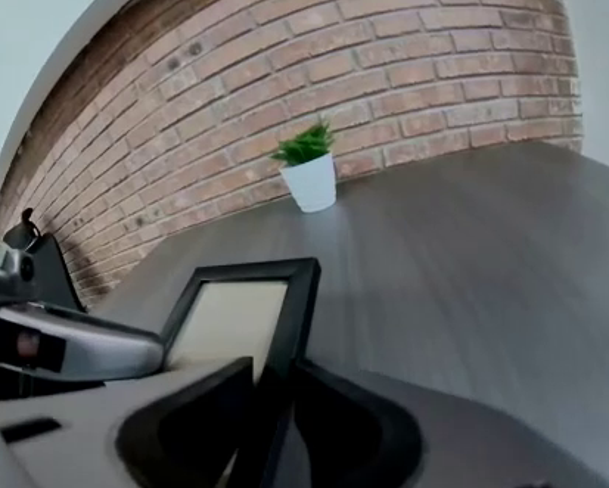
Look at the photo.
For this image, determine the depth of point x=412, y=347. Measure in inches. Round it. Leave out the unit.

6

What distance is point x=288, y=89 from the camera at (inches)? Round it. Leave out the unit.

19

How far is point x=412, y=347 to point x=444, y=199 (inches)? Round it. Leave out the unit.

11

Not the pixel distance, the real one: how far is point x=223, y=261 from point x=221, y=280 (inches)? Round it. Leave out the unit.

10

depth check: point x=354, y=298 beyond point x=221, y=280? (yes/no)

yes

What's the distance from my viewpoint to point x=409, y=154 (inches)? Round it. Leave out the unit.

21

Is point x=444, y=199 more distant from the camera than 6.8 in? (yes/no)

yes

